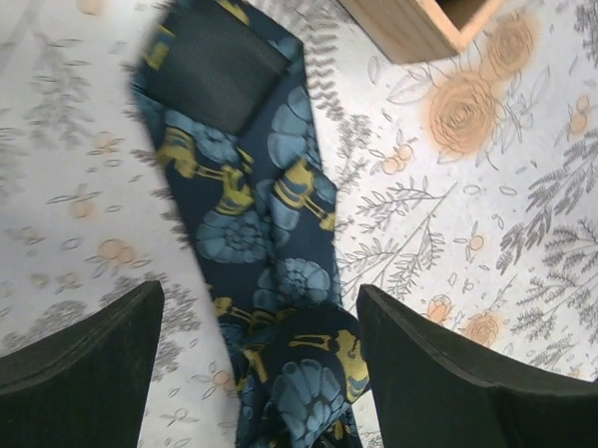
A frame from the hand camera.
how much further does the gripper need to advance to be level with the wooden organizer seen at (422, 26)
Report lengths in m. Looking down the gripper's axis, the fingertips are behind the wooden organizer seen at (422, 26) by 0.087 metres.
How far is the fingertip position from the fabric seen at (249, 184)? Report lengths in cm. Distance from the claw tips to the fabric seen at (249, 184) is estimated at 7.3 centimetres.
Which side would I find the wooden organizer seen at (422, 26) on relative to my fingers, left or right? To reach the wooden organizer seen at (422, 26), the hand has to go right.
